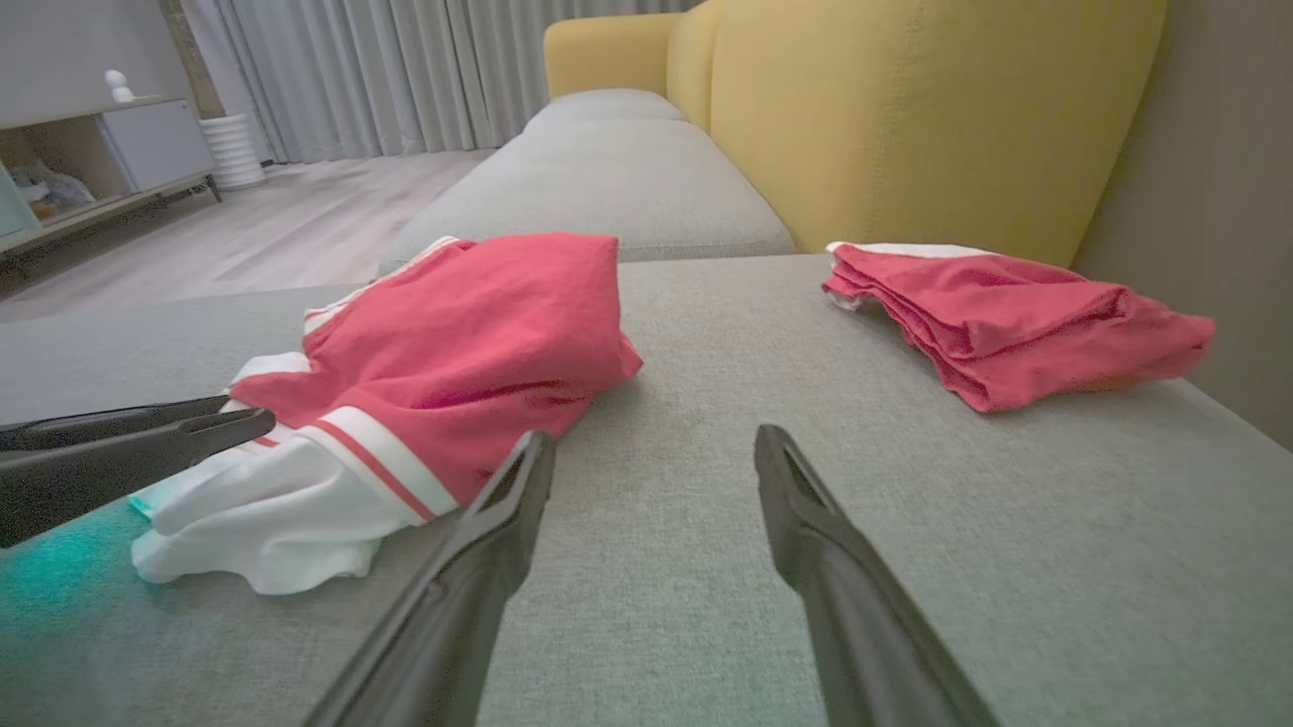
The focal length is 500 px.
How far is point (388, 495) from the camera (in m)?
0.173
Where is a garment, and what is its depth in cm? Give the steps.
Pixel: (443, 342)
Edges: (135, 572), (617, 263)
Span in pixels = √((617 - 135)² + (572 - 263)²) = 573 px
Actual span ≈ 22.8 cm
Distance from the camera = focal length × actual span / span in pixels = 500 × 22.8 / 573 = 19.9 cm
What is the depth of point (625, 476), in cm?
22.3
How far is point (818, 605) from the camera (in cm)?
7.3
